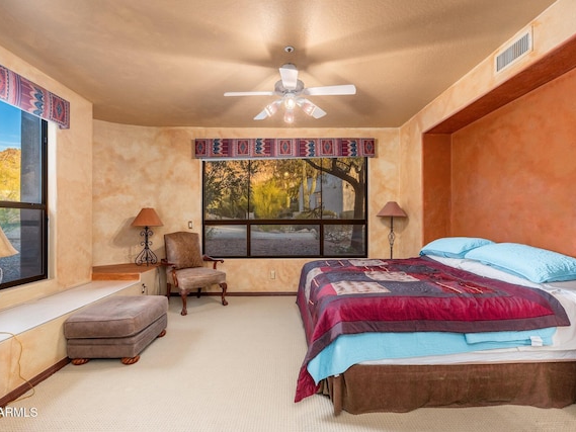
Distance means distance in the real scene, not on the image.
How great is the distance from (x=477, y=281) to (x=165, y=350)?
2772mm

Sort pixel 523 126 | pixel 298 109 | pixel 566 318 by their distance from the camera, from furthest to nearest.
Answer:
pixel 298 109 > pixel 523 126 > pixel 566 318

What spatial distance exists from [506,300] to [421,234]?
214cm

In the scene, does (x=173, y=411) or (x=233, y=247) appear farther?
(x=233, y=247)

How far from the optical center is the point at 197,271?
3.93m

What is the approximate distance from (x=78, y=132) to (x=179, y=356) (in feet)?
9.38

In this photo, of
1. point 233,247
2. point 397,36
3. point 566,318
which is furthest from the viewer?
point 233,247

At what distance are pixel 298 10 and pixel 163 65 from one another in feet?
4.66

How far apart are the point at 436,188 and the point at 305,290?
2.35 metres

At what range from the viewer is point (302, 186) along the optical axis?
5.00m

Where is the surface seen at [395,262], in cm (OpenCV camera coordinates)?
(123, 53, 328)

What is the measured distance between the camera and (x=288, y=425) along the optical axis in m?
1.69

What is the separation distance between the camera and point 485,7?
6.48ft

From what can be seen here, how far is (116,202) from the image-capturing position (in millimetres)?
4278

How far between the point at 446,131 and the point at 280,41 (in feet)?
8.61

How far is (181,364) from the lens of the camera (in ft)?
7.86

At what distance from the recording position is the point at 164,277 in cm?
437

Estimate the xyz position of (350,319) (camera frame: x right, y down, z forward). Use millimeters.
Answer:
(392, 646, 1787)

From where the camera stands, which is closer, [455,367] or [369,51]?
[455,367]

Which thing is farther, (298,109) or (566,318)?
(298,109)

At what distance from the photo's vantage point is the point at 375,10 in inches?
78.3

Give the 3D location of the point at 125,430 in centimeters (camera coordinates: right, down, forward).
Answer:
(-94, 124, 166)

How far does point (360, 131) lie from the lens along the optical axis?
4.61 metres
